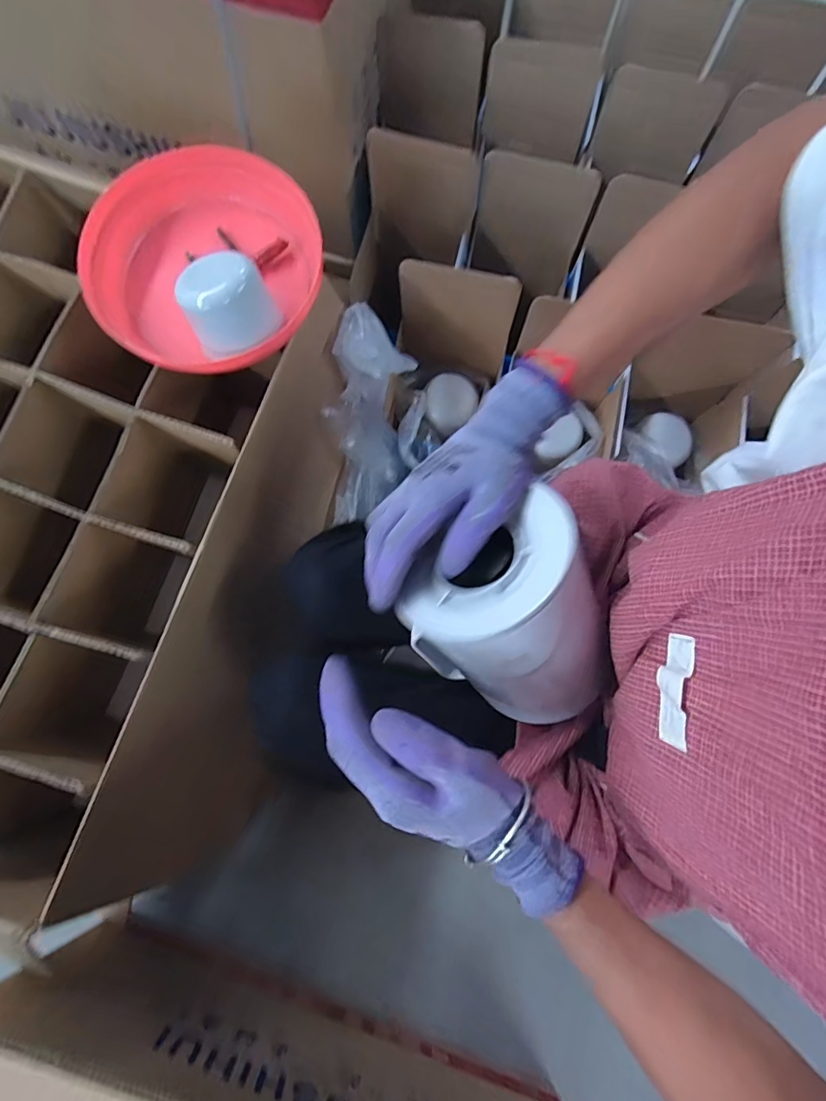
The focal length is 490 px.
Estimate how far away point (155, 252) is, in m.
0.446
